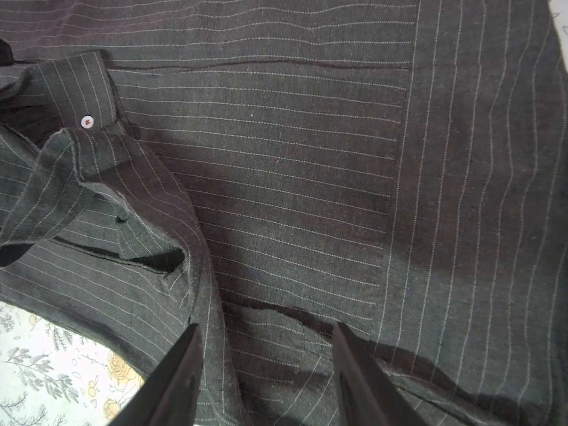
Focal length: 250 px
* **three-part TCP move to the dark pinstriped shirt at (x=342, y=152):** right: 57 mm, up: 31 mm, forward: 116 mm
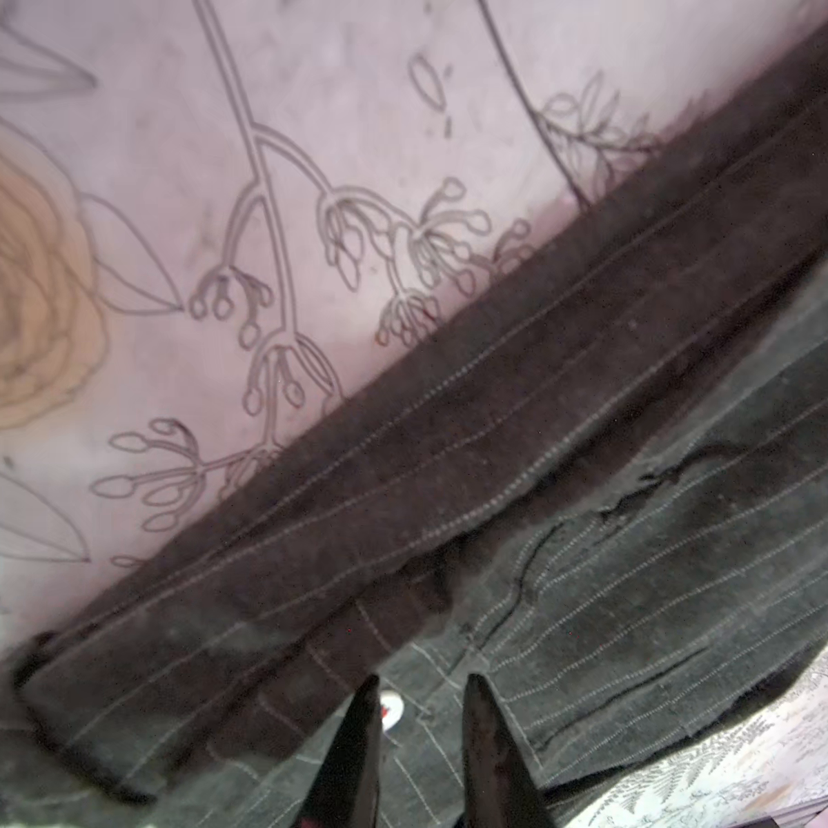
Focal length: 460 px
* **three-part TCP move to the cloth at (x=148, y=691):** left: 45 mm, up: 18 mm, back: 10 mm
